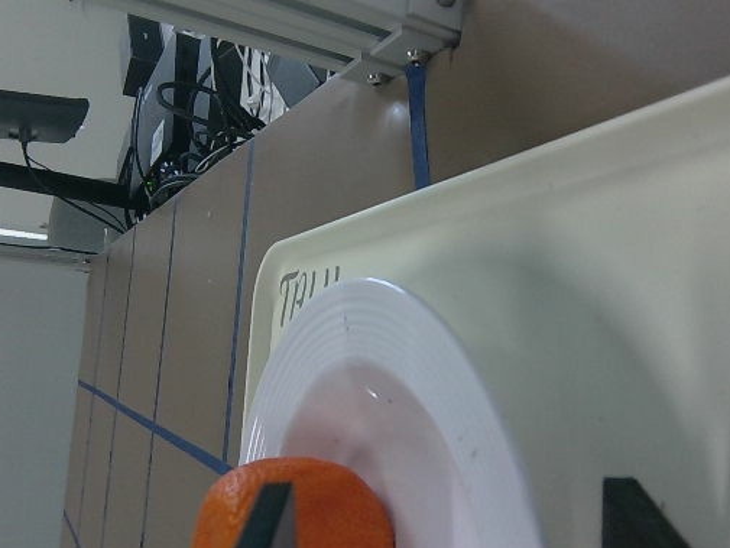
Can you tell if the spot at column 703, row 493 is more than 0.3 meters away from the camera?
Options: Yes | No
No

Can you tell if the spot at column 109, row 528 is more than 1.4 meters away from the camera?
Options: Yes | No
No

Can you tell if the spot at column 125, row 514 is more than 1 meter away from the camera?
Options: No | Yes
No

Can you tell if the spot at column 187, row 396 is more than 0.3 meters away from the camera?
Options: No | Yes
Yes

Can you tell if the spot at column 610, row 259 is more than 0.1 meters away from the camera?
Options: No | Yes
Yes

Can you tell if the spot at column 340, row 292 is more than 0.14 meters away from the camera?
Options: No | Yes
Yes

